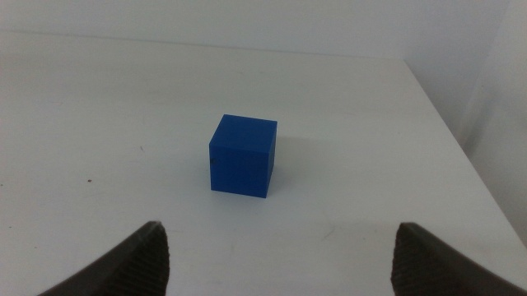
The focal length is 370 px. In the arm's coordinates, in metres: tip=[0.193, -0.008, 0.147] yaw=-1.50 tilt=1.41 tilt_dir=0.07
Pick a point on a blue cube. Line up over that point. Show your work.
Blue cube: at (240, 154)
Where the gripper would land: below the image
Offset right in the image ≈ -0.023 m
Offset up in the image ≈ 0.171 m
Image right, in the arm's axes = (cos(yaw), sin(yaw)) = (cos(-1.50), sin(-1.50)) = (0.071, -0.997)
Image up, in the arm's axes = (-sin(yaw), cos(yaw)) = (0.997, 0.071)
Move = offset right × image right + offset up × image up = -0.023 × (0.071, -0.997) + 0.171 × (0.997, 0.071) = (0.169, 0.035) m
New position = tip + move = (0.193, -0.008) + (0.169, 0.035) = (0.362, 0.027) m
Length of the move = √(0.169² + 0.035²) = 0.173 m
Lined up before the move (within 0.02 m)? 0.173 ≥ 0.02, so no
